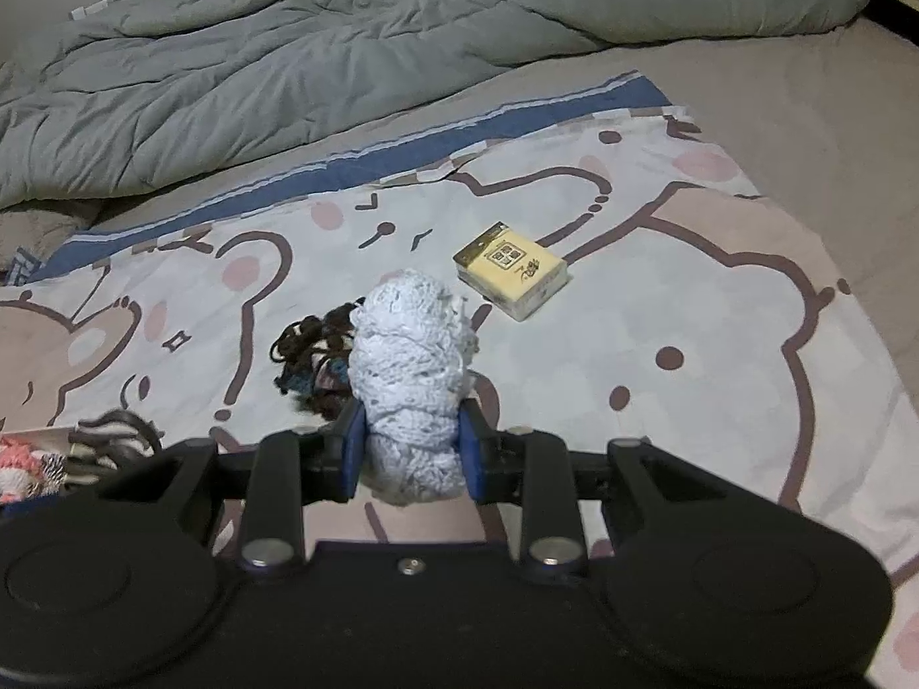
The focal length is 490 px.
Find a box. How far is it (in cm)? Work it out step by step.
Location: (516, 273)
Endpoints: (488, 298), (531, 241)
Size in pixels = sqrt((531 - 488)**2 + (298 - 241)**2) = 71 px
True size ~ 5.4 cm
Distance from the camera = focal length * true size / size in pixels = 490 * 5.4 / 71 = 37.3 cm
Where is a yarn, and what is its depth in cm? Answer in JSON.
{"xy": [413, 338], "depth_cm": 13.6}
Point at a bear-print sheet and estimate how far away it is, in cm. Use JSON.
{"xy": [703, 326], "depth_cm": 29.2}
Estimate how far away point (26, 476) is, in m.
0.312
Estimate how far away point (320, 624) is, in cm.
4.4
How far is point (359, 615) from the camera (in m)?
0.045
